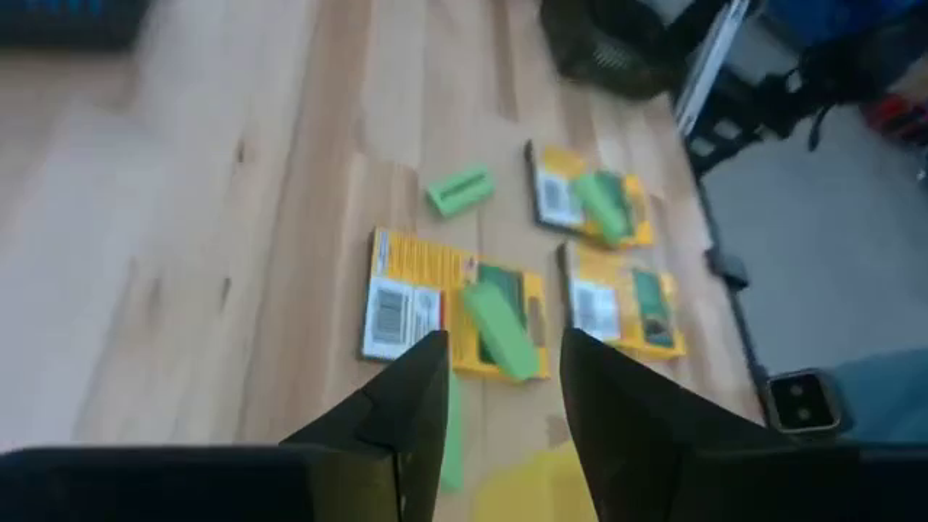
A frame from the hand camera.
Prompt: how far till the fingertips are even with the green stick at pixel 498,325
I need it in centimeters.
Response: 13.8 cm ahead.

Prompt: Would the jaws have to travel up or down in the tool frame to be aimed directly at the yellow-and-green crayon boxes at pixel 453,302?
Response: Shift down.

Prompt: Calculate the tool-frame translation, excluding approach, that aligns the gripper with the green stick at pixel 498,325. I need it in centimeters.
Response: Go 0.6 cm right and 6.5 cm down.

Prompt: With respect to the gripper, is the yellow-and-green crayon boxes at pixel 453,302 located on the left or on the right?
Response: The yellow-and-green crayon boxes at pixel 453,302? left.

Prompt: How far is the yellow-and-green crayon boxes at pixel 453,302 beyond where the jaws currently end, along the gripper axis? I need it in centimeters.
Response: That'd be 14.6 cm.

